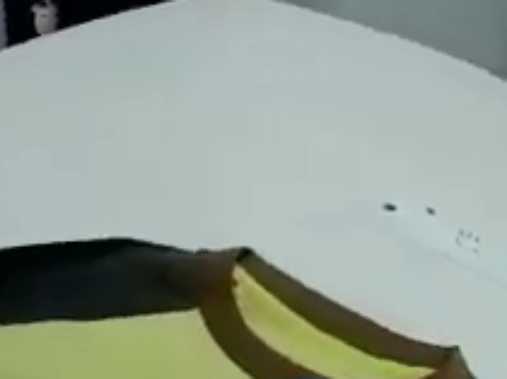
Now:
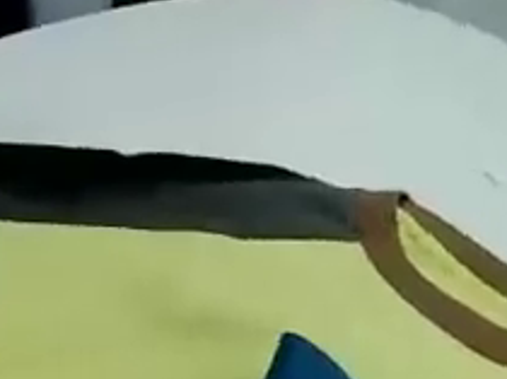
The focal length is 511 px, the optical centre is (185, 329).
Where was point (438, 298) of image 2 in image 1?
[271, 358]
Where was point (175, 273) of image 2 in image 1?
[32, 367]
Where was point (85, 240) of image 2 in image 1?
out of view
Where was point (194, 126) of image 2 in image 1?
[56, 196]
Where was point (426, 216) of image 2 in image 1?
[265, 270]
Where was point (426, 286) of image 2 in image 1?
[260, 347]
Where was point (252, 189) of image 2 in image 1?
[96, 268]
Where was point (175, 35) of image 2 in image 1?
[47, 83]
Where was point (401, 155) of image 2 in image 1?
[256, 198]
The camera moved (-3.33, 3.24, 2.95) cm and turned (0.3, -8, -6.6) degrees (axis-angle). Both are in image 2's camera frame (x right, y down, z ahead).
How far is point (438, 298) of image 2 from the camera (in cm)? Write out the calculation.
In image 1: (271, 358)
Lens distortion: too large to triangulate
Estimated depth ~ 18.8 cm
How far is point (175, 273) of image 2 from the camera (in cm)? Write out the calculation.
In image 1: (32, 367)
Lens distortion: small
With the camera's turn undone = (32, 367) rotated by (-0.3, 8, 6.6) degrees = (104, 355)
Parallax in y = 355 - 273 = 82 px
Pixels from centre = 355 - 329 = 26 px
Depth = (focal length * move down - pixels from centre * move ahead) / parallax = (511 * 3.24 - 26 * 2.95) / 82 = (1655.64 - 76.7) / 82 = 1578.94 / 82 = 19.3 cm
